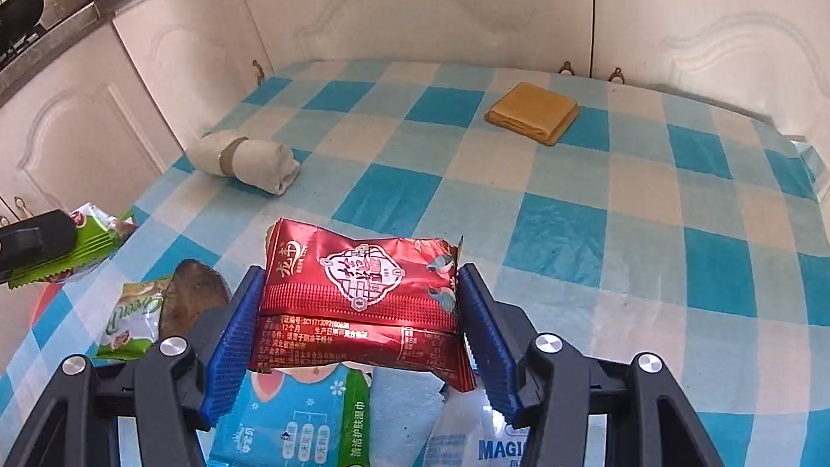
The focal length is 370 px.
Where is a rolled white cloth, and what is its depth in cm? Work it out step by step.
Pixel: (251, 155)
Edges: (237, 181), (251, 138)
Size in the image = √((251 - 237)² + (181 - 138)²) = 45 px
Real size ≈ 3.4 cm
Distance from the camera = focal length × real size / size in the image = 370 × 3.4 / 45 = 28.0 cm
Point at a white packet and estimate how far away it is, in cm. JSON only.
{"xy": [471, 459], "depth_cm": 8.7}
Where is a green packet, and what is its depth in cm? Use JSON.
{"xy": [96, 248], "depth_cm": 12.5}
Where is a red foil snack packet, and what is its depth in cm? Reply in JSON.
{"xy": [364, 286], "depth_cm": 10.6}
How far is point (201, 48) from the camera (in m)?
0.52
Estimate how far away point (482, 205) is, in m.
0.22
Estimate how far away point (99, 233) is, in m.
0.13
